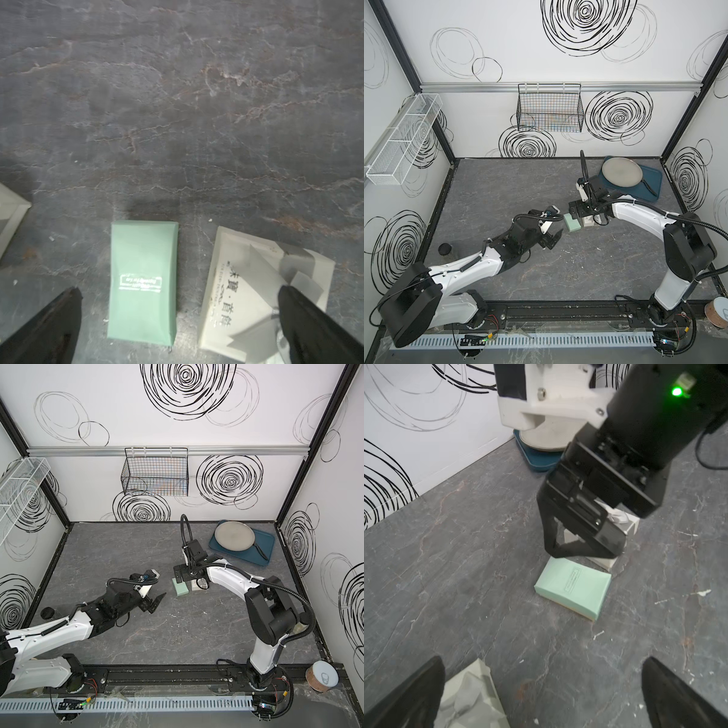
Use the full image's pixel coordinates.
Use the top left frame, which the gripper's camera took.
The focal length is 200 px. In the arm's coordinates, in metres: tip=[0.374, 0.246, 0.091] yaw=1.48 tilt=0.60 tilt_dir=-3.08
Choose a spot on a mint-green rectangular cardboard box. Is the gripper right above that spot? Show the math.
Mint-green rectangular cardboard box: pixel (143, 281)
Going straight down, the gripper lands at: (192, 257)
Error right in the image ~ -0.035 m
Error up in the image ~ -0.011 m
Image right, in the arm's axes = (cos(yaw), sin(yaw)) = (cos(1.48), sin(1.48)) = (0.091, 0.996)
Image up, in the arm's axes = (-sin(yaw), cos(yaw)) = (-0.996, 0.091)
Move = error right * image right + error up * image up = -0.035 * (0.091, 0.996) + (-0.011) * (-0.996, 0.091) = (0.008, -0.036) m
Goal = tip + move = (0.374, 0.246) + (0.008, -0.036) = (0.382, 0.210) m
Length of the move = sqrt(0.008**2 + (-0.036)**2) = 0.037 m
Lined up (within 0.02 m)? 0.037 >= 0.02, so no
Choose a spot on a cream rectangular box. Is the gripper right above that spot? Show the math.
Cream rectangular box: pixel (230, 284)
Going straight down, the gripper lands at: (192, 257)
Error right in the image ~ 0.027 m
Error up in the image ~ -0.008 m
Image right, in the arm's axes = (cos(yaw), sin(yaw)) = (cos(1.48), sin(1.48)) = (0.091, 0.996)
Image up, in the arm's axes = (-sin(yaw), cos(yaw)) = (-0.996, 0.091)
Move = error right * image right + error up * image up = 0.027 * (0.091, 0.996) + (-0.008) * (-0.996, 0.091) = (0.010, 0.026) m
Goal = tip + move = (0.374, 0.246) + (0.010, 0.026) = (0.384, 0.272) m
Length of the move = sqrt(0.010**2 + 0.026**2) = 0.028 m
Lined up (within 0.02 m)? 0.028 >= 0.02, so no
